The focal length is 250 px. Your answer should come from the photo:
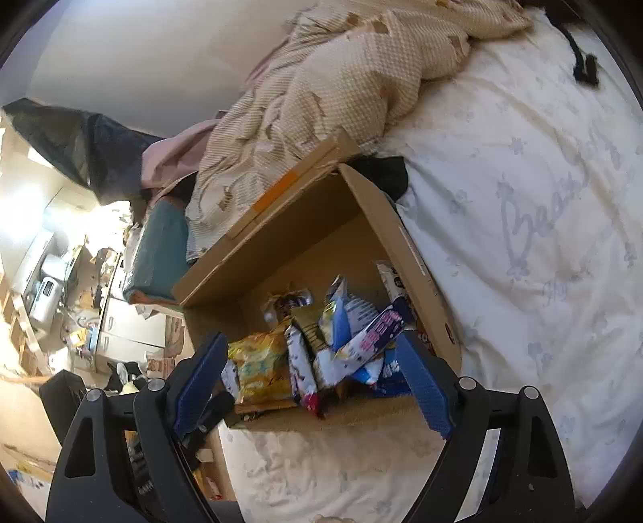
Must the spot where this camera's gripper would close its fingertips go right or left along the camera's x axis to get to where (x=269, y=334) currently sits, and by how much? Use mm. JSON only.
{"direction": "left", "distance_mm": 48}

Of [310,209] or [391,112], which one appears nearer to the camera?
[310,209]

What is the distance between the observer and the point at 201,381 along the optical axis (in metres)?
0.080

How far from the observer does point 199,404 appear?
0.246ft

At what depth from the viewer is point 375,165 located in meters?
0.321

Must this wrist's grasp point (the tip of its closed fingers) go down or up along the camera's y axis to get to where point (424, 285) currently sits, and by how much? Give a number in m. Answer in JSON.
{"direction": "up", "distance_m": 0.023}

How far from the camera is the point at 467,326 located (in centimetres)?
18.9

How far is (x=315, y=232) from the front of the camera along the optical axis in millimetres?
270

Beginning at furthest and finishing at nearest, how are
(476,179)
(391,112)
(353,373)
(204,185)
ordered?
(204,185)
(391,112)
(476,179)
(353,373)

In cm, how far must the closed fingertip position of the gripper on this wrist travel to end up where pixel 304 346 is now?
11.0

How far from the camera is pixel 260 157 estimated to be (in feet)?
1.611

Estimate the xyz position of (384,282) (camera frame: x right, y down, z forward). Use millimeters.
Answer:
(64, 13, 210)

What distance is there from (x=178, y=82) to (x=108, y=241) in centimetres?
233.3

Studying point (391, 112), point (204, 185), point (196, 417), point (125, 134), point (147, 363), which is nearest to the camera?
point (196, 417)

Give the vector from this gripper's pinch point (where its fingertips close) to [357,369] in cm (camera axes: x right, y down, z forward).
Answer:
(3.5, 4.2, 4.9)

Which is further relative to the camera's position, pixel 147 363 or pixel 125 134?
pixel 147 363

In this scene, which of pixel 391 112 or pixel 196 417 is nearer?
pixel 196 417

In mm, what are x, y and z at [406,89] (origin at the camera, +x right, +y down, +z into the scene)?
(136, -255, 268)

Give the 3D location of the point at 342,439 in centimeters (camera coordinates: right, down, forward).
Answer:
(3.7, 20.9, 24.7)

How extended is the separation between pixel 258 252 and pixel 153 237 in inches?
24.37

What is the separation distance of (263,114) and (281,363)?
0.532 metres

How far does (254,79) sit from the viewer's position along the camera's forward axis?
1.016m

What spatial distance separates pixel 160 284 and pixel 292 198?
1.929 ft

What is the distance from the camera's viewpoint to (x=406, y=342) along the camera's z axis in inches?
3.91

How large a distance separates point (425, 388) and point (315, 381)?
161 mm

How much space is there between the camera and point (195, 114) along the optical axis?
1260mm

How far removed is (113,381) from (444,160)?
2816 millimetres
